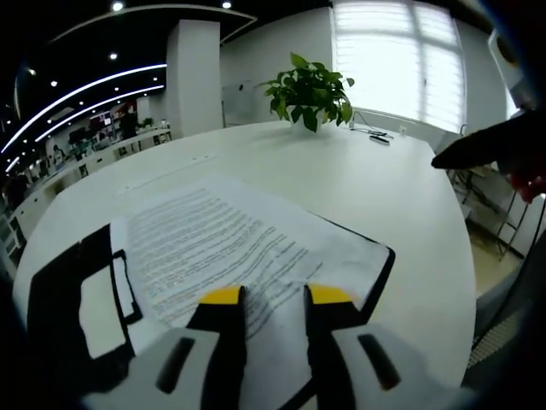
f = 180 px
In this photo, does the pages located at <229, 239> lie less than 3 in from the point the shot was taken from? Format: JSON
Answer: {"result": false}
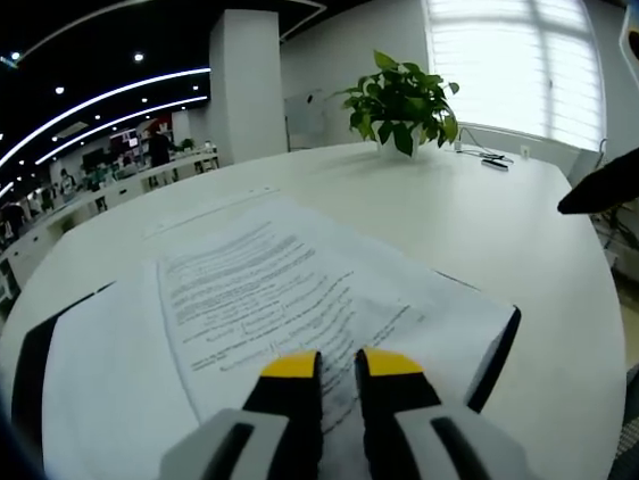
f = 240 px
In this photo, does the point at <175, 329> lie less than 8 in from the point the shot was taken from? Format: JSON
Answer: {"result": true}
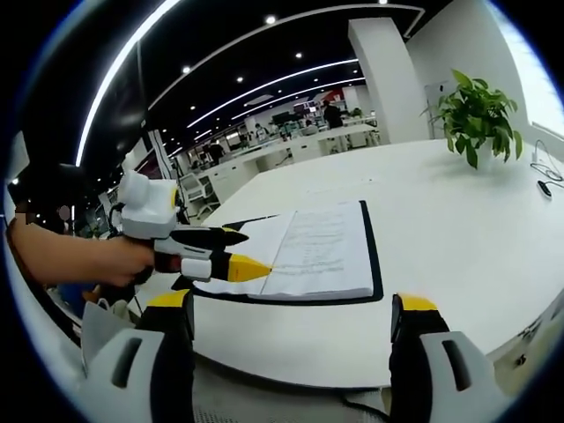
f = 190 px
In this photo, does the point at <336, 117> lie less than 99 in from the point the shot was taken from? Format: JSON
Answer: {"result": false}
